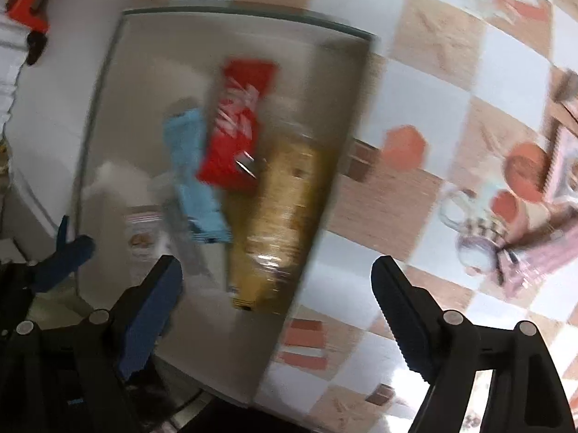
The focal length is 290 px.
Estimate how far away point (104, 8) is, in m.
0.977
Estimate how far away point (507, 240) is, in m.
0.156
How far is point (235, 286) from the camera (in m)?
0.199
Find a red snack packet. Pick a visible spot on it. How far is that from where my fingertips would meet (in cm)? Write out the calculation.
Where the fingertips would meet: at (278, 261), depth ≈ 12.9 cm
Red snack packet: at (248, 78), depth ≈ 17.9 cm
Forward = object depth − fingertip depth = 17.9 − 12.9 = 5.0 cm
Right of the fingertips ≈ -1.9 cm
Down from the fingertips ≈ -10.5 cm
Total distance = √(forward² + right² + down²) = √(5.0² + (-1.9)² + (-10.5)²) = 11.8 cm
